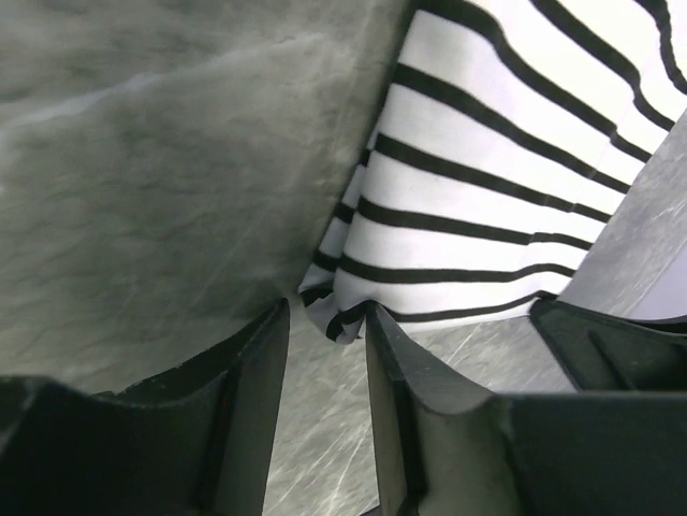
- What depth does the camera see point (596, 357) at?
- Approx. 24.2 centimetres
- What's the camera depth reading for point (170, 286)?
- Approx. 11.9 centimetres
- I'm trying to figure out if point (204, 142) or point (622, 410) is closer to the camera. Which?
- Point (622, 410)
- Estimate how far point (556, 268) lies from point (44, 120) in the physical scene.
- Approx. 23.5 centimetres
